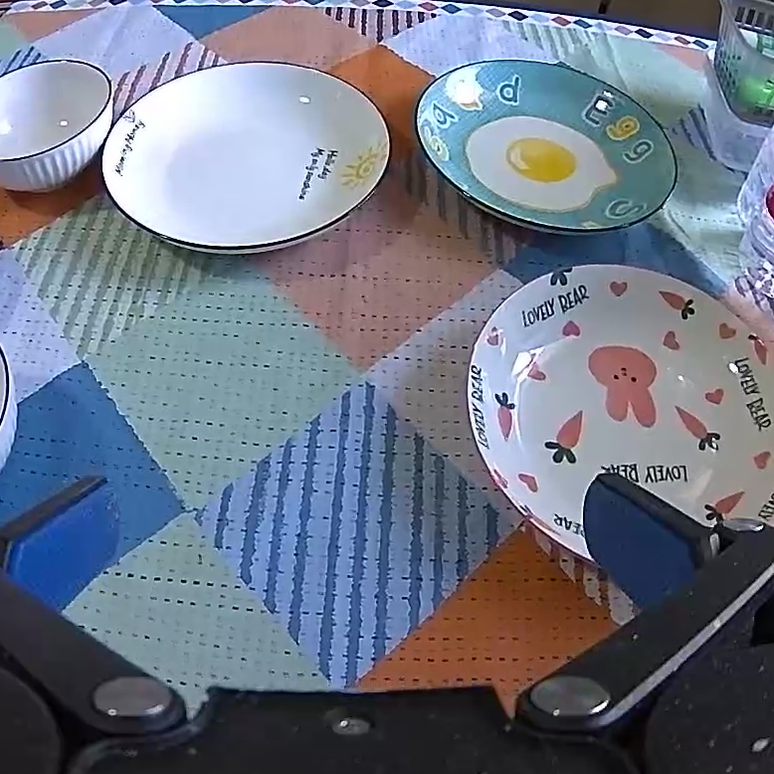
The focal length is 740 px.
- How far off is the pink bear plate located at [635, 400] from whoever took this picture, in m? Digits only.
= 0.413
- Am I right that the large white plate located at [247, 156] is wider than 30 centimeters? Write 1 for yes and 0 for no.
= 0
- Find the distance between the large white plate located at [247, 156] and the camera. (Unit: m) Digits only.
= 0.519
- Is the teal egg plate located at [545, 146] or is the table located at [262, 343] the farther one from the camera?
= teal egg plate
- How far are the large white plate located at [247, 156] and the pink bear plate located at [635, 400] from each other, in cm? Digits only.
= 31.2
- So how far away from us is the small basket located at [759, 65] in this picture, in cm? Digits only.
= 48.3
